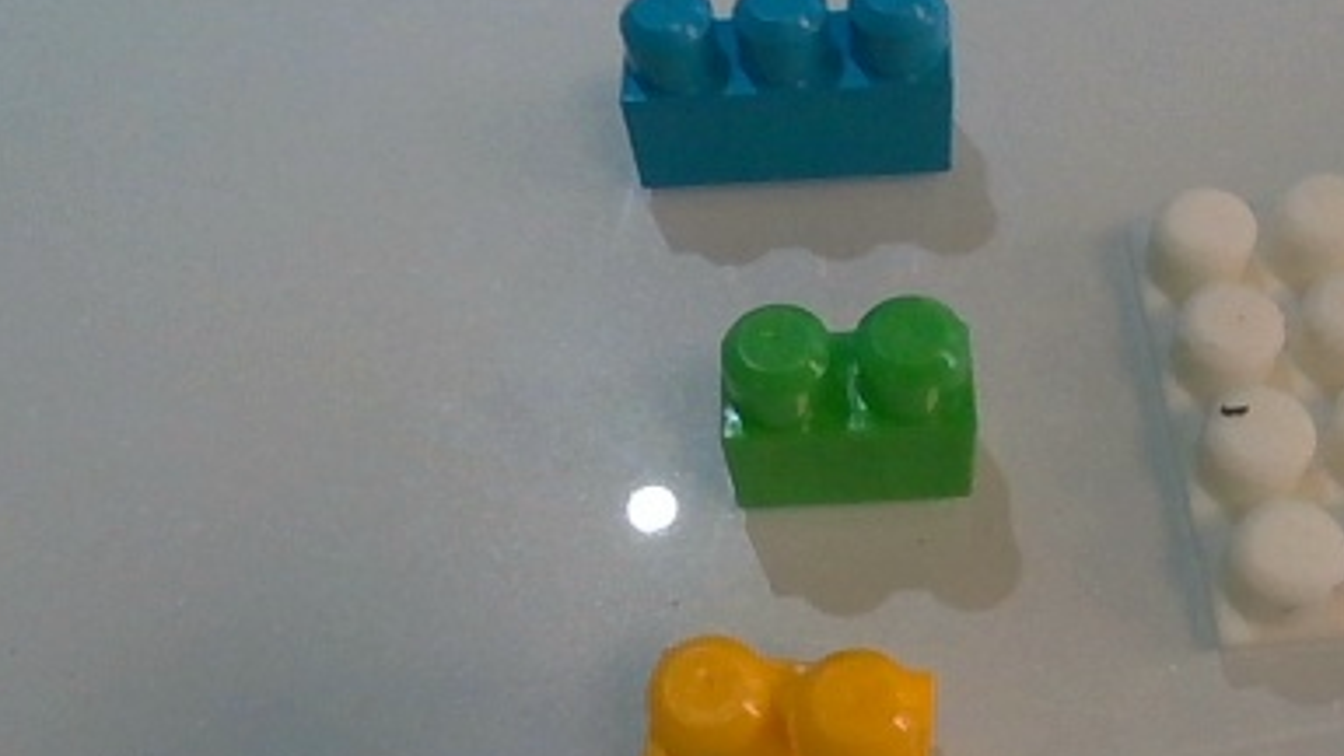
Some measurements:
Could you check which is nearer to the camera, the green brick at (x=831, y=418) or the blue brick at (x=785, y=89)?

Closer: the green brick

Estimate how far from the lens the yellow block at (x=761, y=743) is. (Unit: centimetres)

Close to 29.8 centimetres.

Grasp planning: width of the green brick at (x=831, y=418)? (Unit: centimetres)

Somewhere near 6.1 centimetres.

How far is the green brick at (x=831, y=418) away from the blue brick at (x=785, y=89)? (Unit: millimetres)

That's roughly 111 millimetres.

